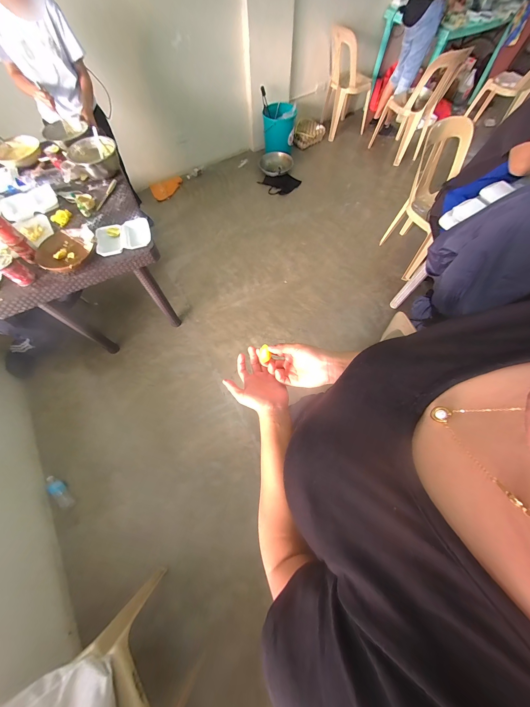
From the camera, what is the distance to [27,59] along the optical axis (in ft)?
3.247

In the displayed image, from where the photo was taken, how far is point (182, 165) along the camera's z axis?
1.921 metres

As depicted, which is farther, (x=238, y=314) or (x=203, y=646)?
(x=238, y=314)

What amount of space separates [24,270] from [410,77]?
2.616m

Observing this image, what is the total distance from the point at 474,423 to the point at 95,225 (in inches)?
53.33

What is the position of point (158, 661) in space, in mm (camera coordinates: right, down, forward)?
(-406, 1179, 896)

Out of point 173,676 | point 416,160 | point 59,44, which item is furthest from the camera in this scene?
point 416,160

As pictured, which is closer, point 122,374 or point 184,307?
point 122,374

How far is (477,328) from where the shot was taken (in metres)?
0.236

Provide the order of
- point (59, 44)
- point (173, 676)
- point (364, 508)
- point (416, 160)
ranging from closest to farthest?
point (364, 508), point (173, 676), point (59, 44), point (416, 160)

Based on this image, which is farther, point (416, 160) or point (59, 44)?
point (416, 160)

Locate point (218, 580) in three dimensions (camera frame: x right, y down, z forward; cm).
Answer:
(-20.5, 100.5, 103.7)

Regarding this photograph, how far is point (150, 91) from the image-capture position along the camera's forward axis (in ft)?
4.760

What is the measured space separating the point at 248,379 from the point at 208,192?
2090mm

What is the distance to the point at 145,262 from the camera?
3.291 feet

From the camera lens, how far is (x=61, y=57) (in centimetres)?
103.5

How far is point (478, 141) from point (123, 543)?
10.852 feet

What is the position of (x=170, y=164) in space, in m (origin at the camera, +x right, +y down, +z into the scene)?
(-0.759, -1.519, 1.880)

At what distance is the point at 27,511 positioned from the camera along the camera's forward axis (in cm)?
100.0

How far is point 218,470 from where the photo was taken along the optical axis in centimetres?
120.6

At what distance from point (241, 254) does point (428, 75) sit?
5.021 ft

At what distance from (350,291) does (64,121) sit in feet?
5.649

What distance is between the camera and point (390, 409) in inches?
8.87
